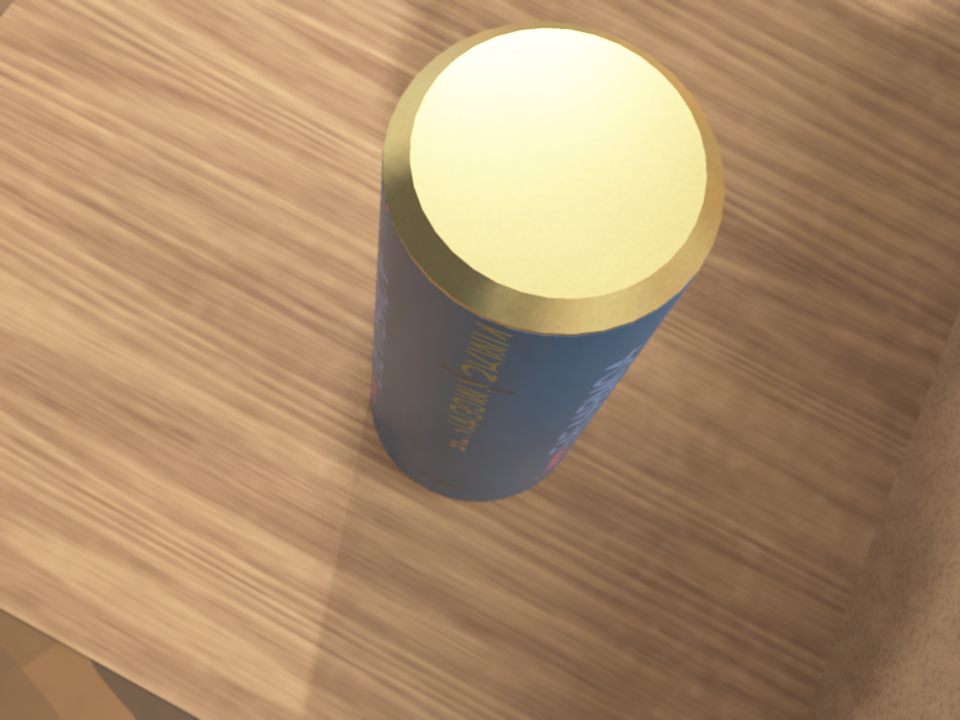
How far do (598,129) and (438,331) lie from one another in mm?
40

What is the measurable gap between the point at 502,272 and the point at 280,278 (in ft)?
0.49

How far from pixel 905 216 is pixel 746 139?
49 mm

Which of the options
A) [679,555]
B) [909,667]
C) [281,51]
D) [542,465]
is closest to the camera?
[909,667]

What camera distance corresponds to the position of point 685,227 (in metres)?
0.18

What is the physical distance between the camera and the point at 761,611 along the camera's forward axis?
29.7 cm

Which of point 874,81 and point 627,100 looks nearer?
point 627,100

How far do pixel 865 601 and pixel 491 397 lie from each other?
0.13 m

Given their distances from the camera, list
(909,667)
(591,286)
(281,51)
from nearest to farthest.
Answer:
(591,286) → (909,667) → (281,51)

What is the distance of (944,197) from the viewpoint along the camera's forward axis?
0.34m

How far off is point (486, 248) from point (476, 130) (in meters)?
0.02

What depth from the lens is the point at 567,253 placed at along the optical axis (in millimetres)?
174

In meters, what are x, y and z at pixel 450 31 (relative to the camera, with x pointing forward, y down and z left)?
(0.339, -0.093, 0.008)

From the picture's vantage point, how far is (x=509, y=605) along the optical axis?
0.29 m

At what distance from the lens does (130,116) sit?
0.32m

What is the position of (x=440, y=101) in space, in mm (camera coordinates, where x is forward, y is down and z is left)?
(180, -39, 6)

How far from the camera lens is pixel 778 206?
0.33m

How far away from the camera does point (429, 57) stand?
1.102 ft

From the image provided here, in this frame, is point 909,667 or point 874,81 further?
point 874,81

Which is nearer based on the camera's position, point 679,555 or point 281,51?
point 679,555

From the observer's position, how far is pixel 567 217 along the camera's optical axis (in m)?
0.18

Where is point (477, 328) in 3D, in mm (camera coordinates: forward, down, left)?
(180, -5, 0)

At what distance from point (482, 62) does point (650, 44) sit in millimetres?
175
